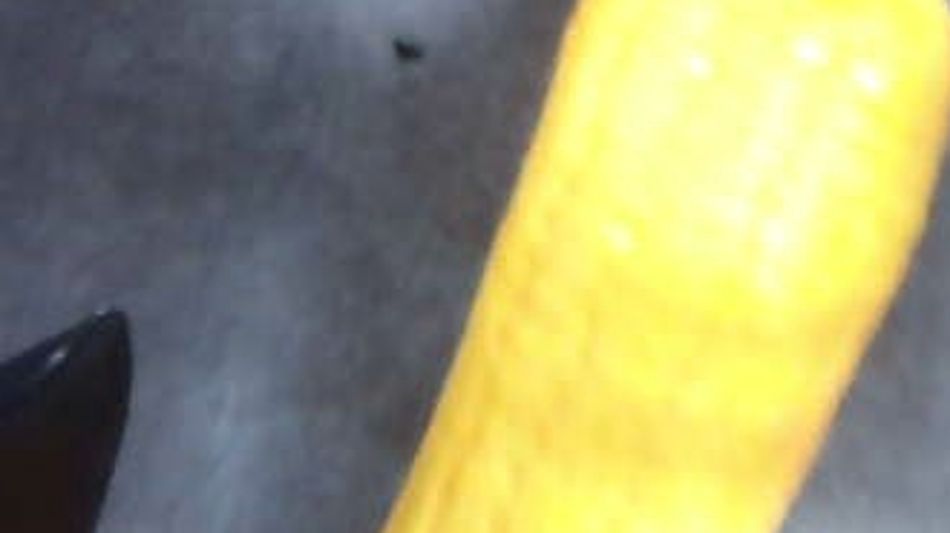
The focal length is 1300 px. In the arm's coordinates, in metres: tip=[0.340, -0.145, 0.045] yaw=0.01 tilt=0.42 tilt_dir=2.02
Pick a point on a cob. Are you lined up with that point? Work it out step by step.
Cob: at (672, 312)
Going straight down, the gripper lands at: (573, 348)
Offset right in the image ~ 0.010 m
Offset up in the image ~ 0.005 m
Image right, in the arm's axes = (cos(yaw), sin(yaw)) = (cos(0.01), sin(0.01)) = (1.000, 0.010)
Image up, in the arm's axes = (-sin(yaw), cos(yaw)) = (-0.010, 1.000)
Move = offset right * image right + offset up * image up = 0.010 * (1.000, 0.010) + 0.005 * (-0.010, 1.000) = (0.010, 0.005) m
New position = tip + move = (0.340, -0.145) + (0.010, 0.005) = (0.350, -0.140) m
Length of the move = sqrt(0.010**2 + 0.005**2) = 0.011 m
Lined up (within 0.02 m)? 0.011 < 0.02, so yes
